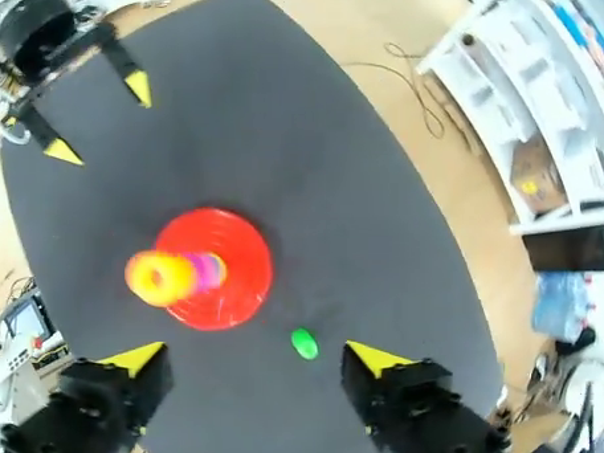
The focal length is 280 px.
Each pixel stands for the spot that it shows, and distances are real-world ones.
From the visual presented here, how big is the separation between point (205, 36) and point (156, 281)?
489 mm

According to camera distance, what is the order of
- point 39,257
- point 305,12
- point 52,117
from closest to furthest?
point 39,257 < point 52,117 < point 305,12

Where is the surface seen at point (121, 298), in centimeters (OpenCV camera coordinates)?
(-27.1, 10.6, 34.9)

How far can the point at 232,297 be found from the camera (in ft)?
1.176

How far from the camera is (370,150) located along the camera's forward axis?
0.441m

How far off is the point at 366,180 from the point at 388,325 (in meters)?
0.232

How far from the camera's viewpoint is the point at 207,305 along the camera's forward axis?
350mm

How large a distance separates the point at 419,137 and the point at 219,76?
1.134m

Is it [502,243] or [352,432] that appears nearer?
[352,432]

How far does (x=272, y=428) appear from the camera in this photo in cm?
36.5

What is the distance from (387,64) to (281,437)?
1.618 m

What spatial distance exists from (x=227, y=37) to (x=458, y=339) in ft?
2.309

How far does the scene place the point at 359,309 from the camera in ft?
1.347

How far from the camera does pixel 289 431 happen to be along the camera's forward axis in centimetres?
36.9

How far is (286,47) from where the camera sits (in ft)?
1.437

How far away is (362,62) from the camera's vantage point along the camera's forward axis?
1.261 m

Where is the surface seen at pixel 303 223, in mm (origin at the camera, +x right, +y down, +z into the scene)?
(3, -5, 410)

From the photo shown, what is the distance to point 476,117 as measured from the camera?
120.9 cm

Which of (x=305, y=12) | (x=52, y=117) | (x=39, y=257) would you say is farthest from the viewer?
(x=305, y=12)

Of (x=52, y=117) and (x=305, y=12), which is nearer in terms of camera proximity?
(x=52, y=117)

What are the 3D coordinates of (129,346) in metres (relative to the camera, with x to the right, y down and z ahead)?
(-0.262, 0.183, 0.342)

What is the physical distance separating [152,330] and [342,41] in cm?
153.5

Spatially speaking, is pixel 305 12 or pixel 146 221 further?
pixel 305 12
